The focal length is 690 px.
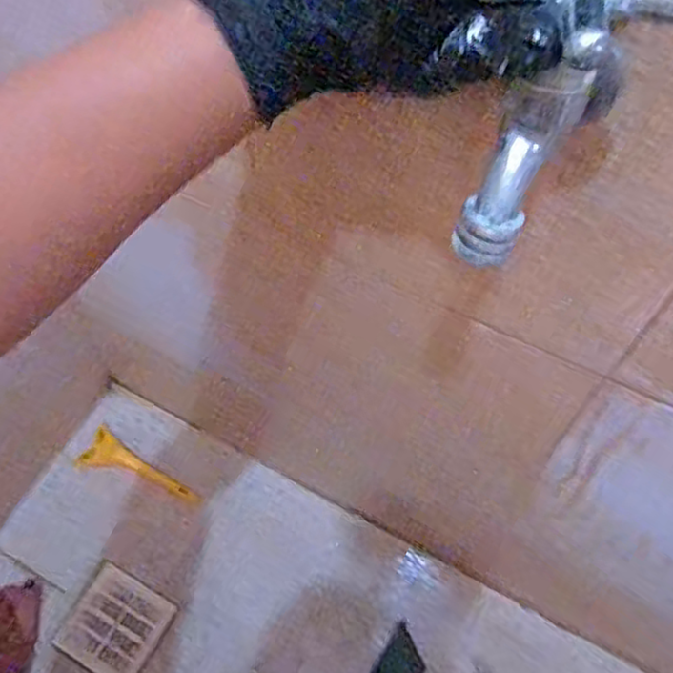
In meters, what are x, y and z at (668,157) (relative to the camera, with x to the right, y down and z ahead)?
(0.132, -0.071, 0.280)

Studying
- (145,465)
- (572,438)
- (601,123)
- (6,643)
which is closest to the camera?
(601,123)

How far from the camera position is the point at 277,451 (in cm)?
82.7

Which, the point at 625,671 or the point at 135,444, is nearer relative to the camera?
the point at 625,671

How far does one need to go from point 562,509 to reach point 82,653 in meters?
0.534

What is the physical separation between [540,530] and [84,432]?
1.754 feet

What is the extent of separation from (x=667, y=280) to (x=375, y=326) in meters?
0.505

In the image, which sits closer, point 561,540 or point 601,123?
point 601,123

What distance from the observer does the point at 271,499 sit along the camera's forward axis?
2.666ft

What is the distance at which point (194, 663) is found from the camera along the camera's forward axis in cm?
74.3

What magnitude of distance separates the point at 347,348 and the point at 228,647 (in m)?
0.357

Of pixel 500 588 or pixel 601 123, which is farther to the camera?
pixel 500 588

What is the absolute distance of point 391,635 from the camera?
74.9cm

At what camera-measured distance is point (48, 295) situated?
0.231 m

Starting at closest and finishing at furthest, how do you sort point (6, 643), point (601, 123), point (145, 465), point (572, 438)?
1. point (601, 123)
2. point (572, 438)
3. point (6, 643)
4. point (145, 465)

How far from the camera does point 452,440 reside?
2.639 ft

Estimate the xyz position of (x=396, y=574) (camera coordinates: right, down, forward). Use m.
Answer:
(0.066, 0.266, 0.781)

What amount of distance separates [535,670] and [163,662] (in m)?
0.393

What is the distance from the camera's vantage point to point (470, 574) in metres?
0.770

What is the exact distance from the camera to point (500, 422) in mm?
783

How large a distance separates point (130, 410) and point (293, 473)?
8.41 inches

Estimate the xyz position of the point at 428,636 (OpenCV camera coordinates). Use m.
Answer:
(0.098, 0.321, 0.748)

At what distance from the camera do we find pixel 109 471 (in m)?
0.813
